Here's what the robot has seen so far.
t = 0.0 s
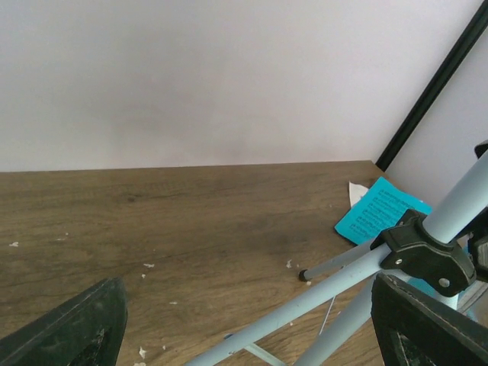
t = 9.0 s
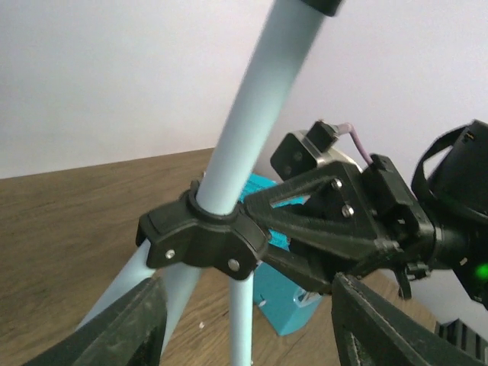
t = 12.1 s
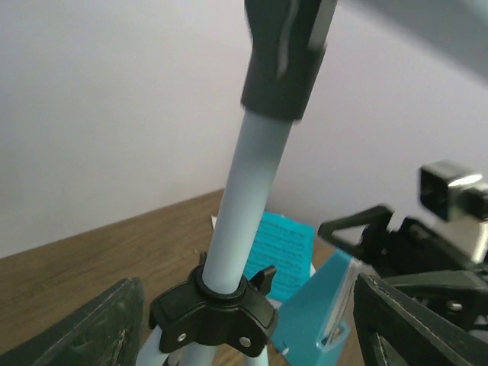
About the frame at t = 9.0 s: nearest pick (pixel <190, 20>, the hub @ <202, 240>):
The hub @ <202, 240>.
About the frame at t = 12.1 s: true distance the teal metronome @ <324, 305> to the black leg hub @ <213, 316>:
32.4 cm.
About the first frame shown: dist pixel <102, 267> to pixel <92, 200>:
14.1 cm.
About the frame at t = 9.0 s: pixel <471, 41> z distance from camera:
58.4 cm.
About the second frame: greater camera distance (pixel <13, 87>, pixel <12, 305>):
Pixel <13, 87>.
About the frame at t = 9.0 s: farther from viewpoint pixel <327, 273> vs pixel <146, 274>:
Pixel <327, 273>.
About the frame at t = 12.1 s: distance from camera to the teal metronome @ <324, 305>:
41.9 cm.
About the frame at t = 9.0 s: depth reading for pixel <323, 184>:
19.7 cm.
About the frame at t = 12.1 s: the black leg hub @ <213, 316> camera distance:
13.9 cm.
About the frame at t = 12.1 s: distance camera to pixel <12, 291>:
44.4 cm.
